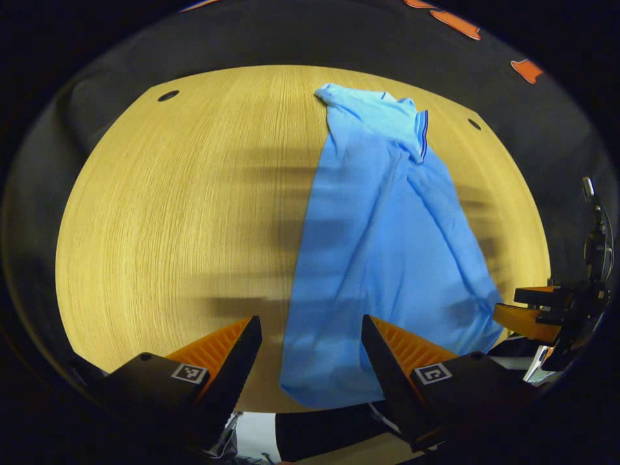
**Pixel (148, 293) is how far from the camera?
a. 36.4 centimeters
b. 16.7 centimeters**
b

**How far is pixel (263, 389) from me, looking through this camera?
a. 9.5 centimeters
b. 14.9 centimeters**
b

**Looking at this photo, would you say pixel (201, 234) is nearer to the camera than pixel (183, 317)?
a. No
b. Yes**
a

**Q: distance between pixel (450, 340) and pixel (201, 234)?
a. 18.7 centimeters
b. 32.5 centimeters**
b

